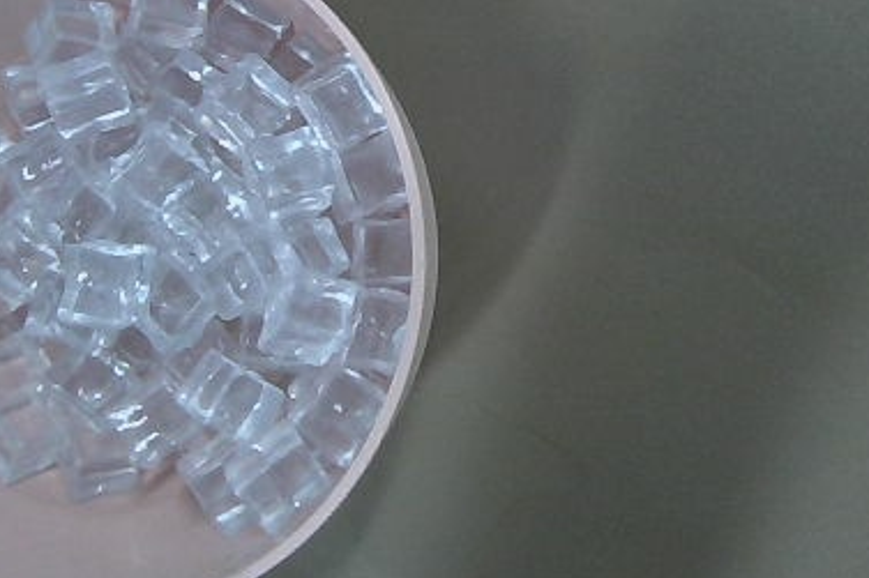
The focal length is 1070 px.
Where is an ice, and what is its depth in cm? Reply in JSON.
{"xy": [337, 100], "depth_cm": 31.4}
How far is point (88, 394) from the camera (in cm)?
34.6
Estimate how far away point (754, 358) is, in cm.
34.9
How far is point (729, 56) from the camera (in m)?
0.36
